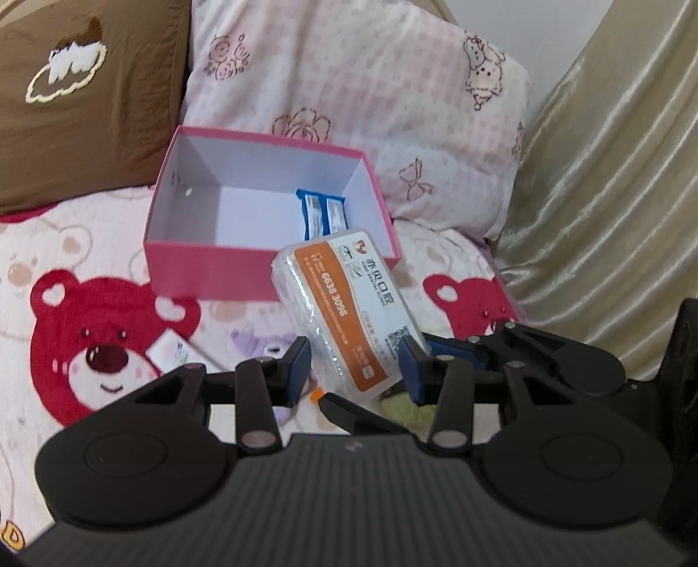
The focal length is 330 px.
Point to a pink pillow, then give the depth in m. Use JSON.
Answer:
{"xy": [371, 87], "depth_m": 0.452}

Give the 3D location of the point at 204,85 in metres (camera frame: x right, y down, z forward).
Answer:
(-0.221, -0.276, 0.396)

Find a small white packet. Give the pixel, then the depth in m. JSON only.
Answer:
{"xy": [172, 351], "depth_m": 0.307}

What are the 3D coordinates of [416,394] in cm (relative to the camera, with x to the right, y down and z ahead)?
(2.3, 4.4, 10.8)

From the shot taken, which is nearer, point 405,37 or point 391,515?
point 391,515

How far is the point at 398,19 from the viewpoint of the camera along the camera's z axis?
1.296ft

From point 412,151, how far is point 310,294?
445 millimetres

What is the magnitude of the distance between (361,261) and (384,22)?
43.7cm

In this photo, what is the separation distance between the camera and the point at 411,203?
565 mm

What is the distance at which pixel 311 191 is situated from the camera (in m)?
0.53

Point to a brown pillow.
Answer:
[87, 109]

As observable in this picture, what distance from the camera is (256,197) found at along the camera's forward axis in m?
0.49

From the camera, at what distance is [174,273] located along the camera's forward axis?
315mm

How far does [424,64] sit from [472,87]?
11.0 cm

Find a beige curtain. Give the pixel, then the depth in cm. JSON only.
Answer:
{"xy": [611, 175], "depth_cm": 62.3}

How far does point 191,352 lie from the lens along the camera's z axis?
1.032 ft

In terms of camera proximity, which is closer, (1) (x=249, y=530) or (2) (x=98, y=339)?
(1) (x=249, y=530)

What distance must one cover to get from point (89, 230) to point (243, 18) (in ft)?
1.20

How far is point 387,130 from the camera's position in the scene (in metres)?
0.50

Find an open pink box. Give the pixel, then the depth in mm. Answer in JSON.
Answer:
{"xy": [210, 262], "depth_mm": 313}

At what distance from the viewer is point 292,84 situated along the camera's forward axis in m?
0.42

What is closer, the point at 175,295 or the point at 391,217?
the point at 175,295
